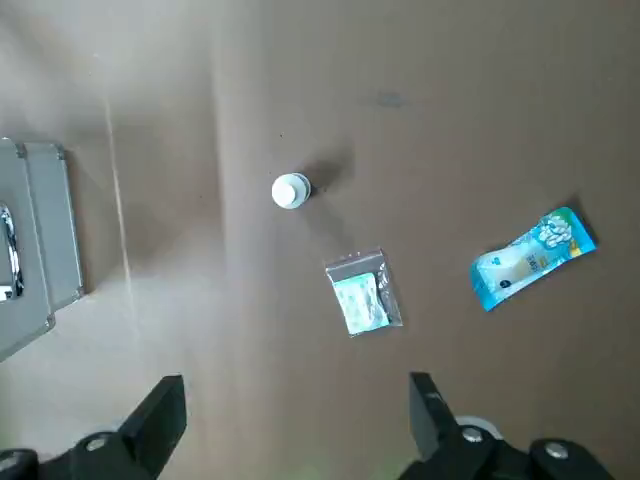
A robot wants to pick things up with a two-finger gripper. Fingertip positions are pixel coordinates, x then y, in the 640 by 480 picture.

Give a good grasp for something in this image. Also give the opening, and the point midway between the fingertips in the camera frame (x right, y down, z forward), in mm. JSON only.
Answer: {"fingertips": [[279, 168], [299, 213]], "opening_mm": 63, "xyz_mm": [-41, -67, 509]}

